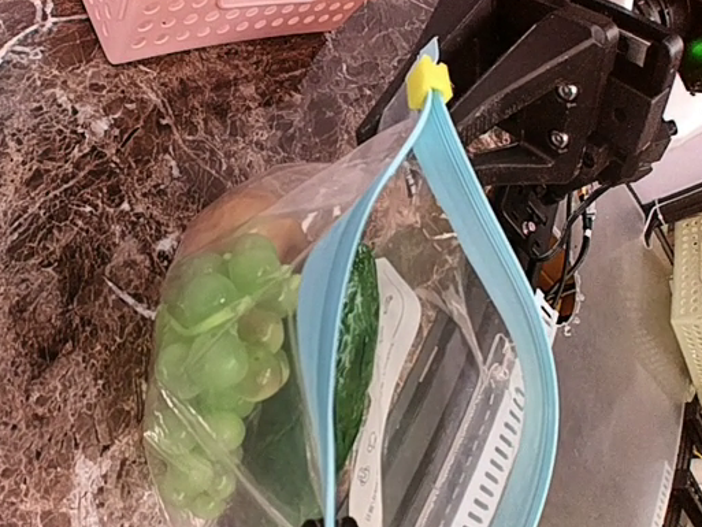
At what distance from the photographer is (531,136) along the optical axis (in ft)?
0.534

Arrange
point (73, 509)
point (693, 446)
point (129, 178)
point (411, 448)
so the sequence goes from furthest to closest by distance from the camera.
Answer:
1. point (693, 446)
2. point (411, 448)
3. point (129, 178)
4. point (73, 509)

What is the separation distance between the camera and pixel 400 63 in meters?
0.390

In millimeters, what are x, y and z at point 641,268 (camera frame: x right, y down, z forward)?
(400, 3, 564)

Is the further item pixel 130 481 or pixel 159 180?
pixel 159 180

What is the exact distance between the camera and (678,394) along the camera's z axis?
56.3 cm

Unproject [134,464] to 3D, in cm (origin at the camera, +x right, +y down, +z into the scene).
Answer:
(-10.4, 9.7, 19.6)

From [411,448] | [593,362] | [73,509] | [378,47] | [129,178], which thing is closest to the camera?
[73,509]

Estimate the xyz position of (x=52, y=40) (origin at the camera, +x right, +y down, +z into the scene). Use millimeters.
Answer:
(-180, -141, 225)

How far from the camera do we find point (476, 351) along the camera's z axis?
1.111 feet

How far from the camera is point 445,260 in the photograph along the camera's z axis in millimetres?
345

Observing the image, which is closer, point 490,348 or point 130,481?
point 130,481

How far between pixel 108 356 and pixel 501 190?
13.56 inches

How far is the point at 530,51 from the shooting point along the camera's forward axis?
0.130 meters

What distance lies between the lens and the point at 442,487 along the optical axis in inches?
11.35

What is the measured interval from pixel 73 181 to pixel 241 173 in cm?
10.0

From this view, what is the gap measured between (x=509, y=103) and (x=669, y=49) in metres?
0.064

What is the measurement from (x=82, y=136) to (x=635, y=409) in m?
0.595

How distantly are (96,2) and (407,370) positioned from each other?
11.89 inches

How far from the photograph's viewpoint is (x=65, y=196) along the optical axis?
21.2 cm

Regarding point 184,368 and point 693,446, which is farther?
point 693,446

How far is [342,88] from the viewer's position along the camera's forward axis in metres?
0.341

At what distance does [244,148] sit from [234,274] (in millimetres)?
157
